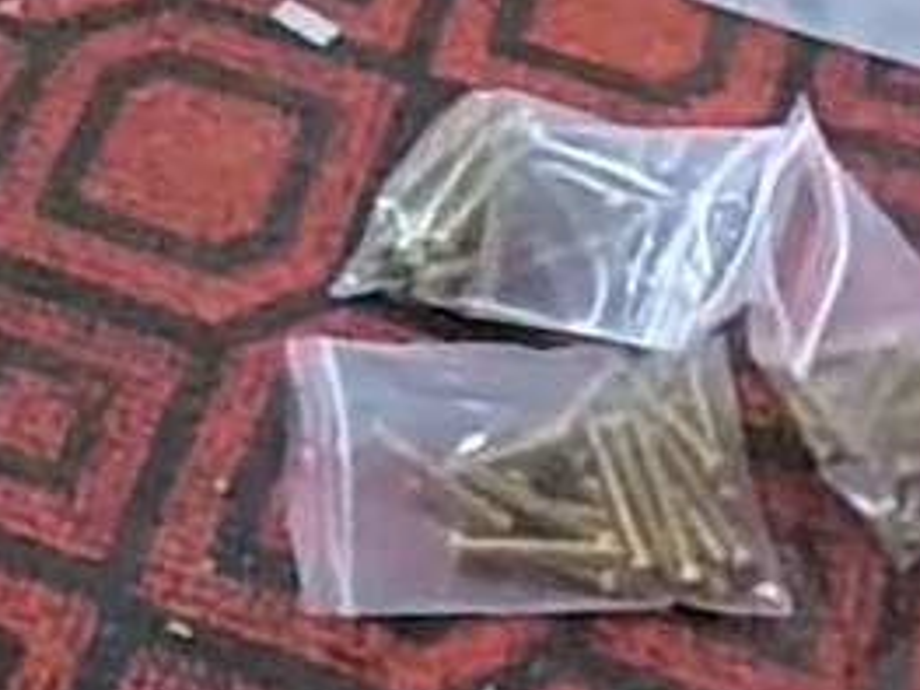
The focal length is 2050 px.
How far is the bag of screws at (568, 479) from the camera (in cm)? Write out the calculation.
Edge pixels: (283, 475), (752, 475)
True span ≈ 14.7 cm
Apparent span = 752 − 283 = 469 px
Distance from the camera = focal length × true span / apparent span = 2050 × 14.7 / 469 = 64.3 cm
